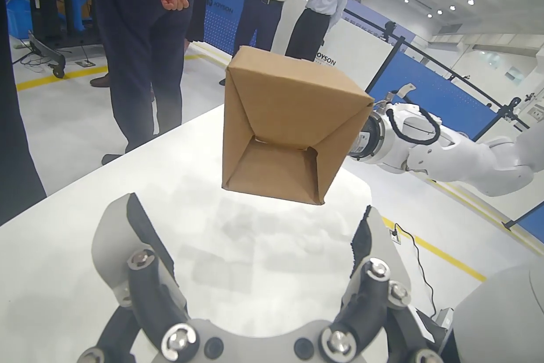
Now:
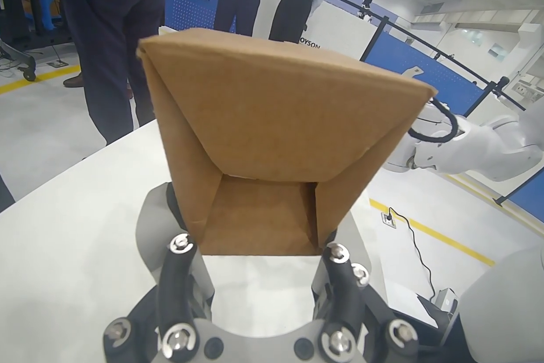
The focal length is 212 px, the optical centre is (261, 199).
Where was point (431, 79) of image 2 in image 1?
[443, 100]
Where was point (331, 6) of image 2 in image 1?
[348, 24]
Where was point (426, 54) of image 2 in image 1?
[441, 75]
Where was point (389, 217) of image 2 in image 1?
[394, 232]
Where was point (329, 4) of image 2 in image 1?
[347, 21]
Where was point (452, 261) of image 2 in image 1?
[456, 281]
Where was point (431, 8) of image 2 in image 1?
[450, 29]
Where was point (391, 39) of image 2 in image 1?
[406, 59]
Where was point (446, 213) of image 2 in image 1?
[452, 233]
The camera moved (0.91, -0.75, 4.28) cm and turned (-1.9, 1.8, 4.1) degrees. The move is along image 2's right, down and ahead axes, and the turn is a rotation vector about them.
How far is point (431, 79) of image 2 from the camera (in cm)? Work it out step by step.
Same point in image 1: (443, 100)
Lens distortion: too large to triangulate
Depth by eye ≈ 227.3 cm
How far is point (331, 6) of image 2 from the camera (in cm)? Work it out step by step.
Same point in image 1: (348, 24)
Lens distortion: too large to triangulate
Depth by eye ≈ 212.8 cm
